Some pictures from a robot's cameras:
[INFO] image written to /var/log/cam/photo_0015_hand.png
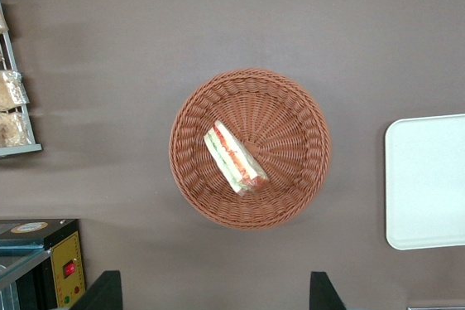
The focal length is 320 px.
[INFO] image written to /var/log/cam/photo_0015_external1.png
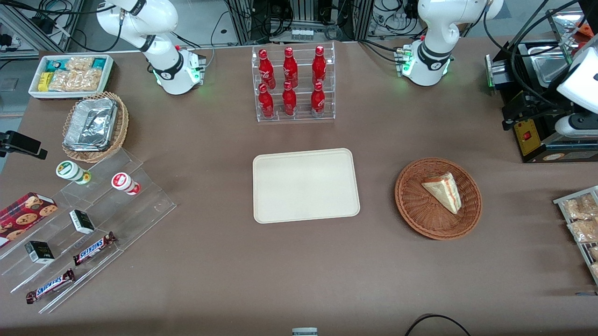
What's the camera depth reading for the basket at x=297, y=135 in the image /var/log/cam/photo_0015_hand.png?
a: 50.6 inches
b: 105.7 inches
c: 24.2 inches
c
